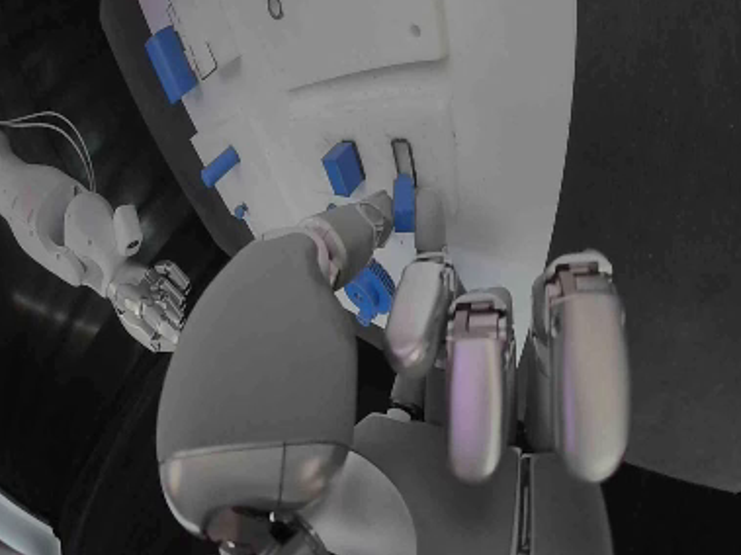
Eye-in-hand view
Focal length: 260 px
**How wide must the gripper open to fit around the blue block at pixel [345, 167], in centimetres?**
2.0 centimeters

